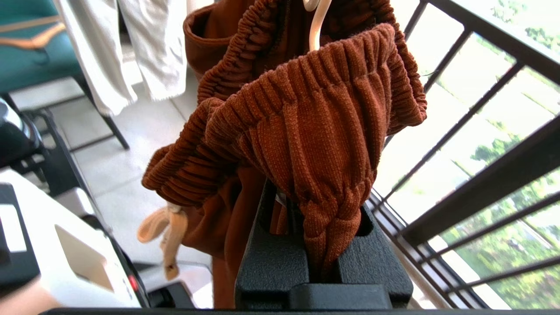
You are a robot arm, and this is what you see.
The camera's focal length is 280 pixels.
Relative to the camera, pixel (155,202) sits at a depth of 136 centimetres.
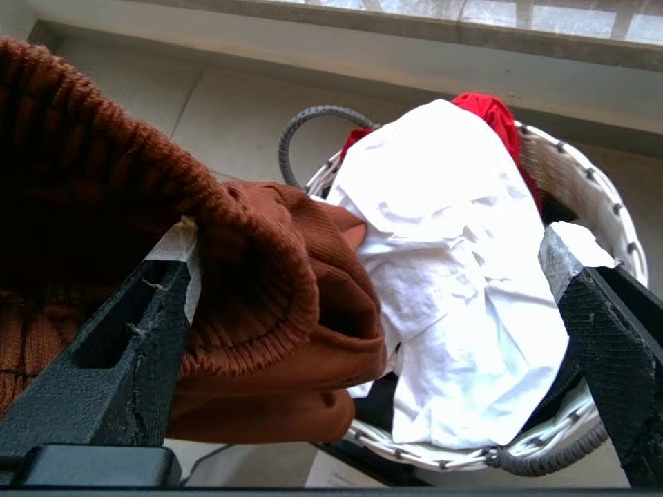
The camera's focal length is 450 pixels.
Relative to the camera, pixel (389,471) sits at a depth of 51 centimetres.
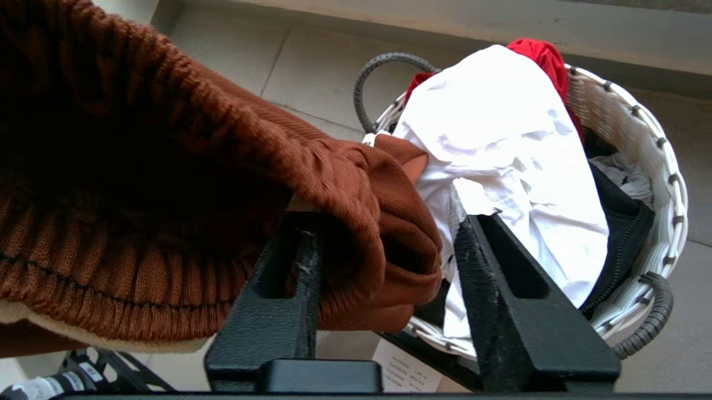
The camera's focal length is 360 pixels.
Relative to the camera, pixel (435,162) sits at a depth of 41 centimetres.
